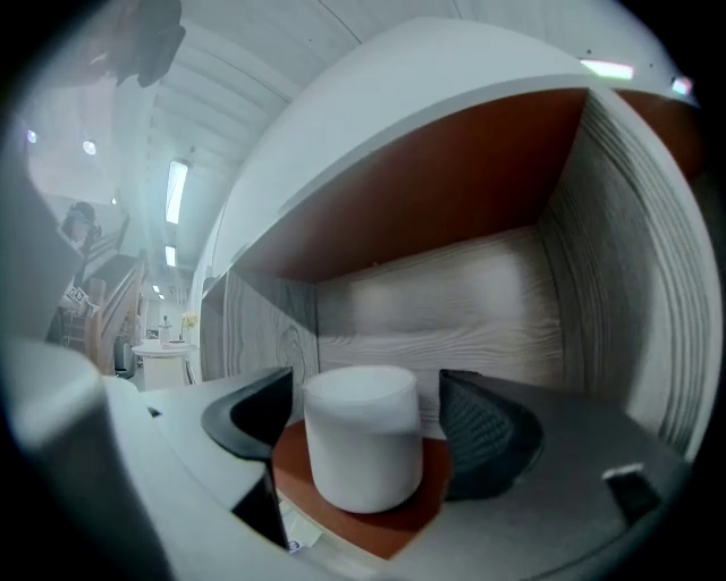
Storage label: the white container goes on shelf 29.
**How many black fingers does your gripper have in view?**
There are two black gripper fingers in view.

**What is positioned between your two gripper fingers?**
A white cup-like container

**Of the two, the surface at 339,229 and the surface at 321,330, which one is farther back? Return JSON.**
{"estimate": "surface at 321,330"}

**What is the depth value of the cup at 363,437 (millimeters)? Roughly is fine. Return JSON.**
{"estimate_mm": 80}

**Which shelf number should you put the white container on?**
The white container should go on shelf 29.

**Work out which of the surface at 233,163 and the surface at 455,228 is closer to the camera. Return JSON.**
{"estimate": "surface at 455,228"}

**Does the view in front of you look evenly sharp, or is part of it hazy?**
Hazy on the left side

